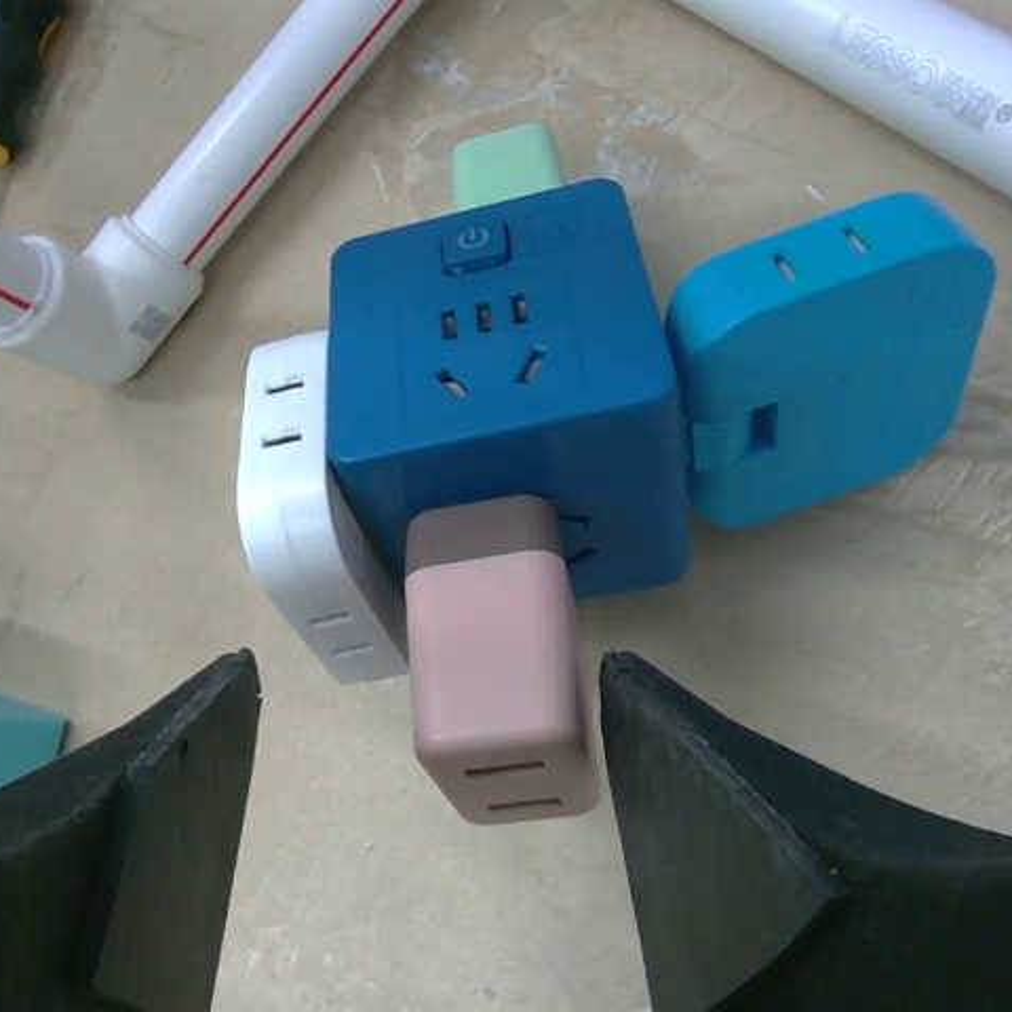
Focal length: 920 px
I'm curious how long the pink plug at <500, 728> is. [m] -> 0.054
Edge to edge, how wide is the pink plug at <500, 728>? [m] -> 0.026
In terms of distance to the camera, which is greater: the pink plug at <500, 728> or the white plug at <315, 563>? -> white plug
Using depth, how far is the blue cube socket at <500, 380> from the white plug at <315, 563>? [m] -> 0.044
